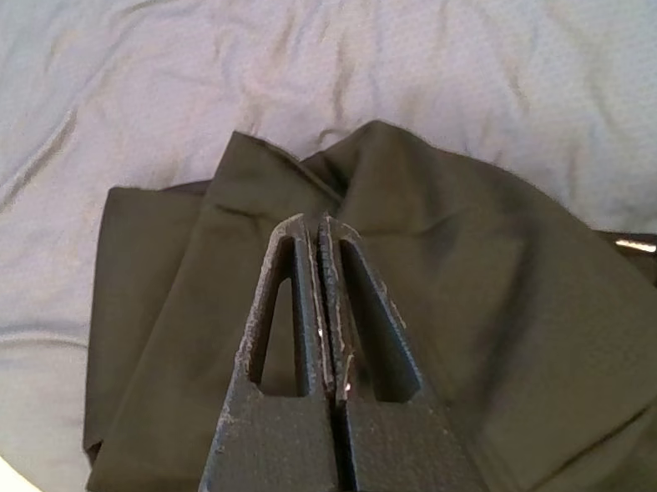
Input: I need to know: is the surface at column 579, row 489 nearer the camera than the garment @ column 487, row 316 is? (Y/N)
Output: Y
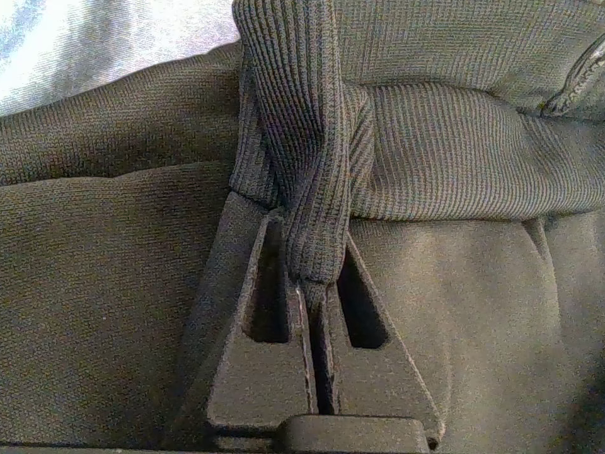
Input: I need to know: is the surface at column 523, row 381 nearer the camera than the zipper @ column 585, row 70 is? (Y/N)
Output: Y
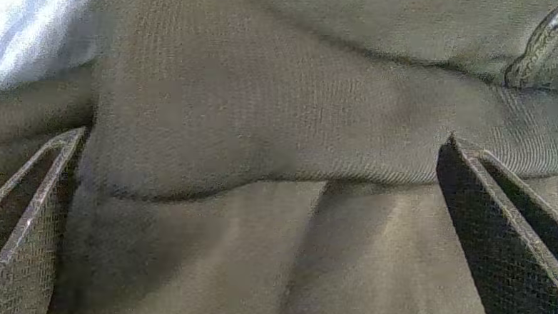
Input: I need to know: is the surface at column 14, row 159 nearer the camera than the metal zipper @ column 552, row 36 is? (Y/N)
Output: Y
